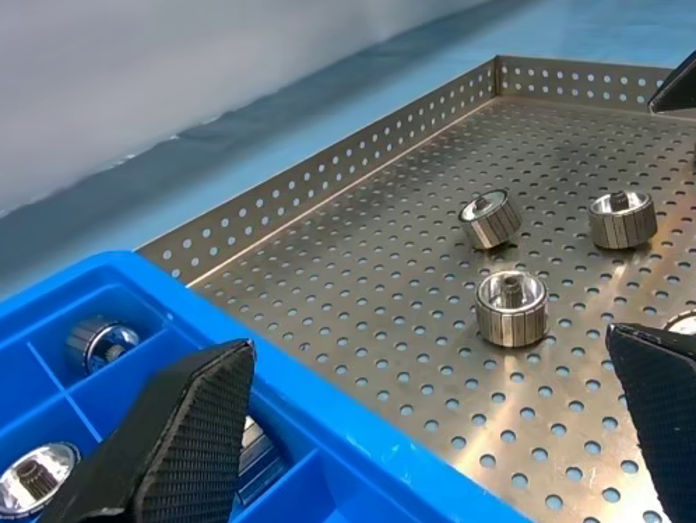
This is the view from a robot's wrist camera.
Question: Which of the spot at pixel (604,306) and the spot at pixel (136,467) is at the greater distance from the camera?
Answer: The spot at pixel (604,306)

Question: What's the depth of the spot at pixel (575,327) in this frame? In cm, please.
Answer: 28.3 cm

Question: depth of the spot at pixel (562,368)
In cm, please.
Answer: 26.5 cm

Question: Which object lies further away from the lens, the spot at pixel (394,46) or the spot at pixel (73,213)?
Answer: The spot at pixel (394,46)

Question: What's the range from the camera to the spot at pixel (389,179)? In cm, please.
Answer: 46.5 cm

